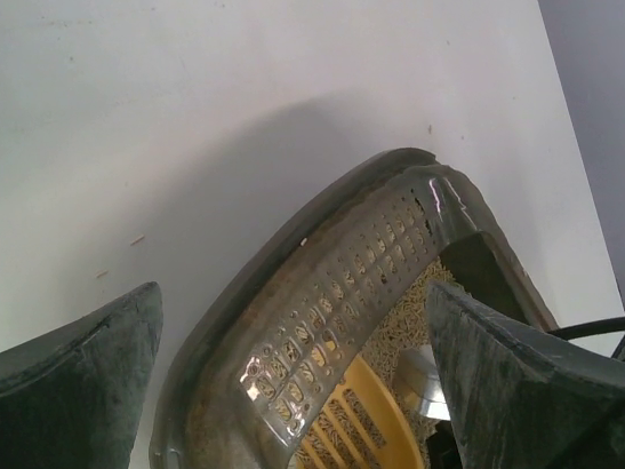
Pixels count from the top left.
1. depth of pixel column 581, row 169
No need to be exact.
Around 23 inches
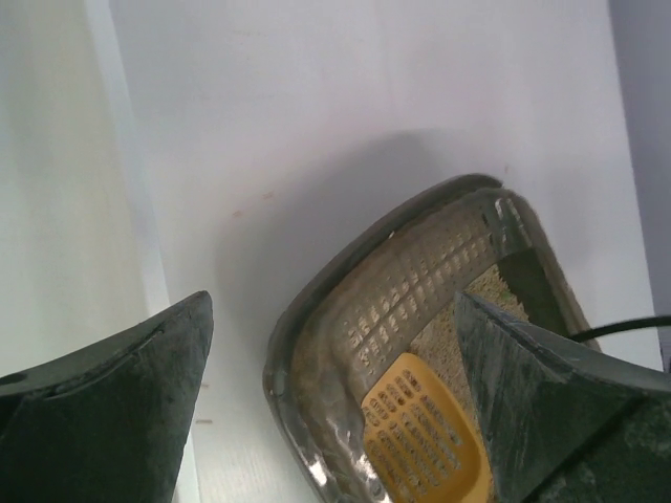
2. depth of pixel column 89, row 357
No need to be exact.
Around 4 inches
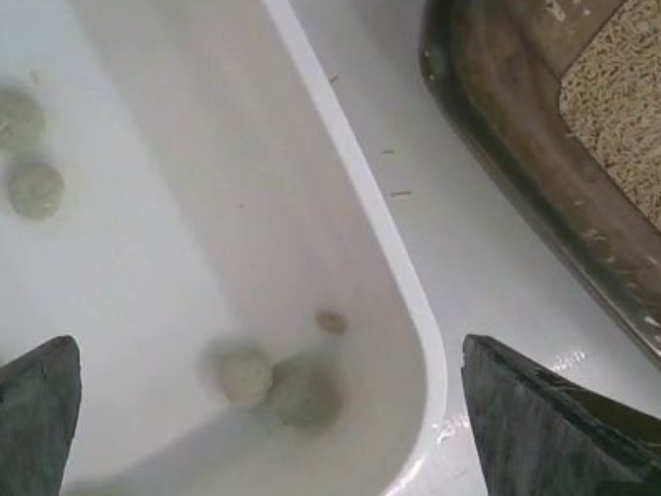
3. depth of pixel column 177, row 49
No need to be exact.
Around 13 inches
